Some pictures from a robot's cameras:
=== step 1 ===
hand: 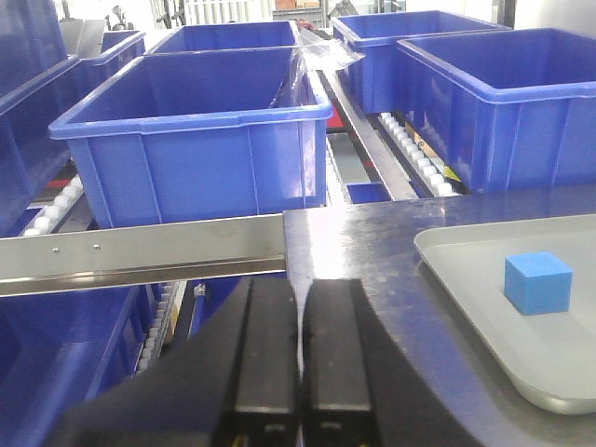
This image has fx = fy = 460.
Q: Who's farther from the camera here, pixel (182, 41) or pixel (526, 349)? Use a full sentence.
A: Between pixel (182, 41) and pixel (526, 349), the more distant from the lens is pixel (182, 41).
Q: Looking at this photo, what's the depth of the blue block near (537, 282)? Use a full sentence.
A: Measured from the camera, the blue block near (537, 282) is 0.347m away.
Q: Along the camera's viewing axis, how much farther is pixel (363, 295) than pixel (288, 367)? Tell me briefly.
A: The depth of pixel (363, 295) exceeds that of pixel (288, 367) by 0.028m.
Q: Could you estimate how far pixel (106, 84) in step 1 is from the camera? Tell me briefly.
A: Pixel (106, 84) in step 1 lies at roughly 0.768m from the camera.
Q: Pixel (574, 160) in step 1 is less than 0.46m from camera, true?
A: Nope.
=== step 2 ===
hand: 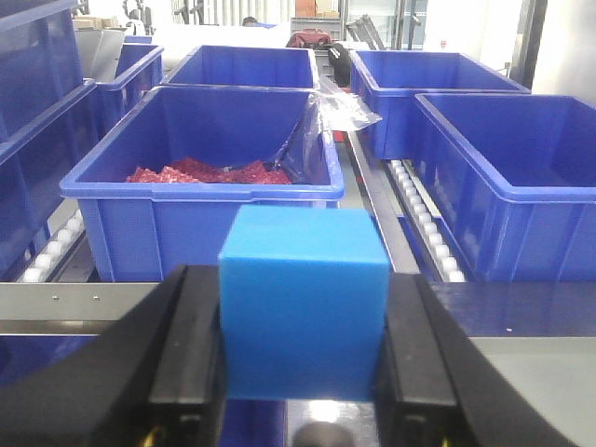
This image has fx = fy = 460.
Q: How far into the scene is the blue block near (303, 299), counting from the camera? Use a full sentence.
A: From the lens, the blue block near (303, 299) is about 0.092m away.
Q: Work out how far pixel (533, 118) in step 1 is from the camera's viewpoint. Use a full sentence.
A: The range from the camera to pixel (533, 118) in step 1 is 0.598m.
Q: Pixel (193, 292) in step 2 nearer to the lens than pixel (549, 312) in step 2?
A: Yep.
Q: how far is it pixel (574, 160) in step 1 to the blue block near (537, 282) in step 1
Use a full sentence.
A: Measured point to point, pixel (574, 160) in step 1 and the blue block near (537, 282) in step 1 are 0.368m apart.
